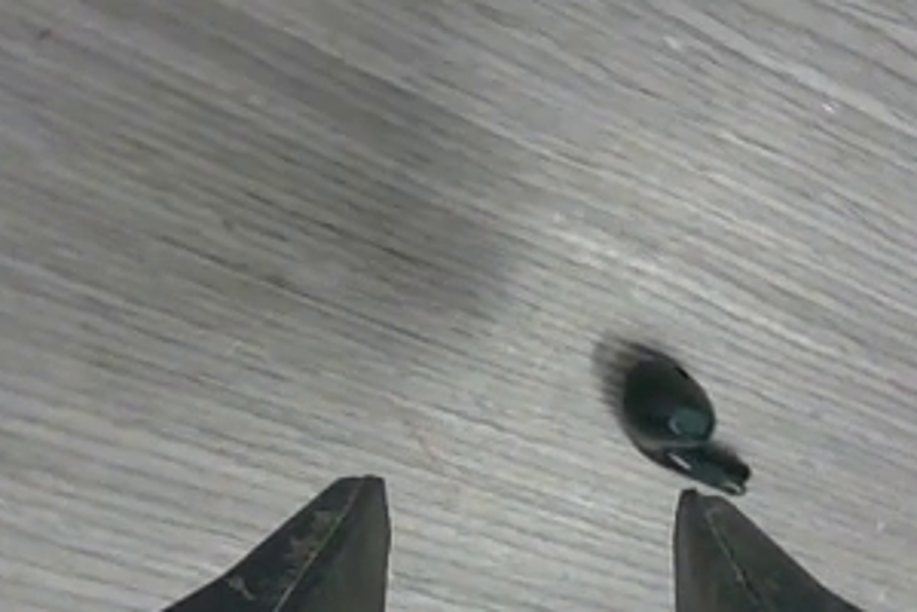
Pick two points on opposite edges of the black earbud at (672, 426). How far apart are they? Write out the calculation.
Actual size: about 1.3 cm
Opposite edges: (638, 446), (709, 406)
Size in the image = sqrt((709 - 638)^2 + (446 - 406)^2) = 81 px
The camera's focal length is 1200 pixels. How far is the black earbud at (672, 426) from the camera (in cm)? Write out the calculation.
Distance from the camera = focal length * actual size / size in the image = 1200 * 1.3 / 81 = 19.3 cm
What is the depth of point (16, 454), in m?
0.17
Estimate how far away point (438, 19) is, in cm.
16.1
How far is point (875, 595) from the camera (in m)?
0.23
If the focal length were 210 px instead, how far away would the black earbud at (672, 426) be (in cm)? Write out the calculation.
Distance from the camera = focal length * actual size / size in the image = 210 * 1.3 / 81 = 3.4 cm
